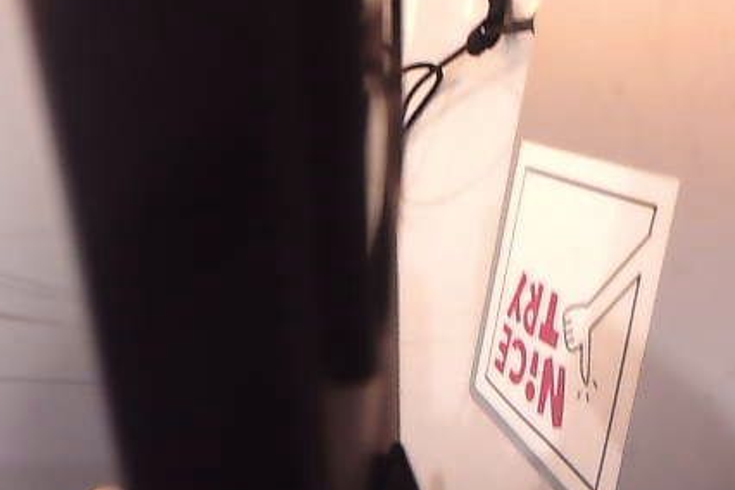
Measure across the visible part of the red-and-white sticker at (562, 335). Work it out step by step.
Real size ~ 9.1 cm
Endpoints: (537, 460), (599, 161)
Size in the image = sqrt((599 - 537)**2 + (460 - 161)**2) = 305 px
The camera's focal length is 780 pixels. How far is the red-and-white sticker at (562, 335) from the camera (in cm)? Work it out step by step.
Depth = focal length * real size / size in the image = 780 * 9.1 / 305 = 23.3 cm
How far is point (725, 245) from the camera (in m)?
0.172
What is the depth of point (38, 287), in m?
1.030
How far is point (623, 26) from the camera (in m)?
0.223
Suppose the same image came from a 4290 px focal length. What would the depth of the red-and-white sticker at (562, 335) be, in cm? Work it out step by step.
Depth = focal length * real size / size in the image = 4290 * 9.1 / 305 = 128.0 cm
